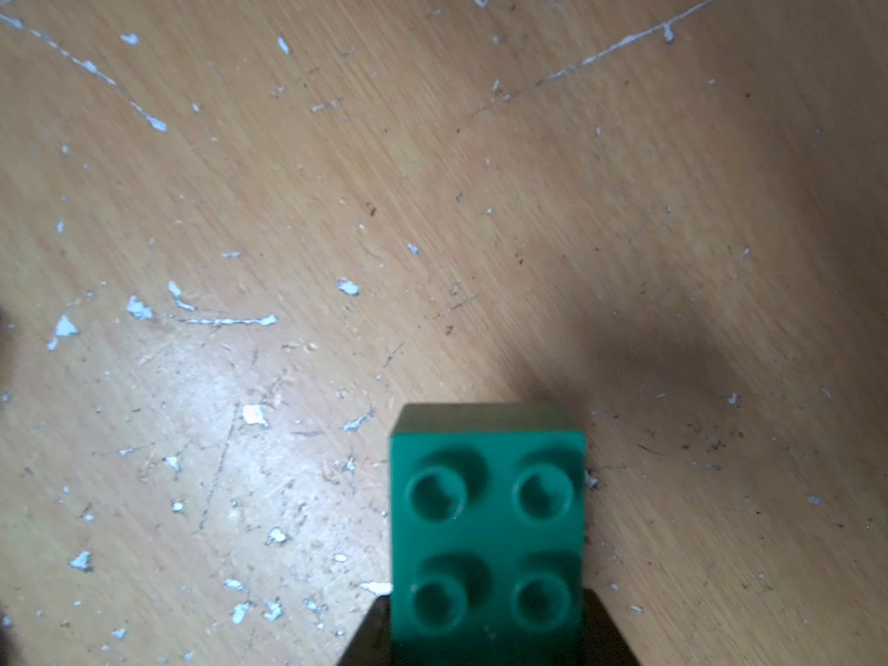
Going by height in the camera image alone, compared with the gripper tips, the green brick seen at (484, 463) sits higher.
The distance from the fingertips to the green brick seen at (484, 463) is 4 cm.
